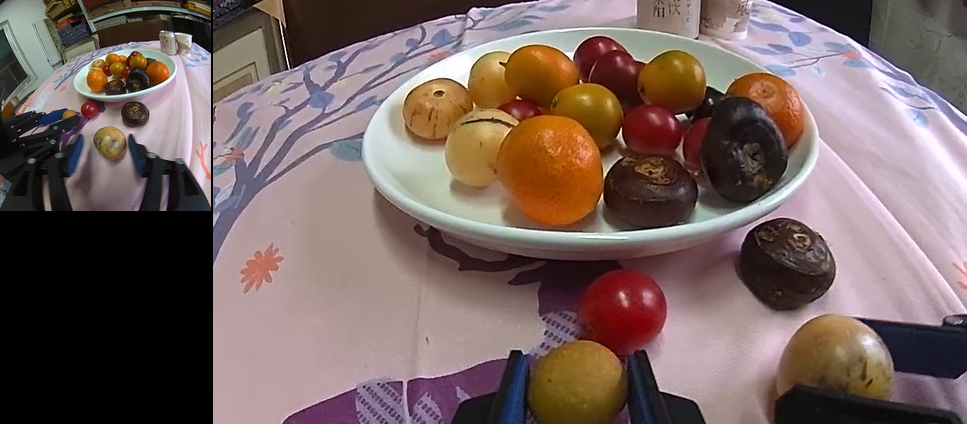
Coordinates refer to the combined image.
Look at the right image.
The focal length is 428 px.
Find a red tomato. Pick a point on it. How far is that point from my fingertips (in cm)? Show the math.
Where the fingertips would meet: at (574, 370), depth ≈ 13.1 cm
Red tomato: at (622, 310), depth ≈ 13.8 cm
Ahead = object depth − fingertip depth = 13.8 − 13.1 = 0.7 cm
Right of the fingertips ≈ 1.6 cm
Down from the fingertips ≈ -1.8 cm
Straight-line distance = √(ahead² + right² + down²) = √(0.7² + 1.6² + (-1.8)²) = 2.5 cm
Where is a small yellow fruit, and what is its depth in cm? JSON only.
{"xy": [577, 389], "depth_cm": 11.0}
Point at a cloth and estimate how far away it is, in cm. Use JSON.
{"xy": [305, 344], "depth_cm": 16.0}
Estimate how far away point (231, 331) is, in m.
0.164
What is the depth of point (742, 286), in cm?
17.1
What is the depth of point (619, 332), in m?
0.138
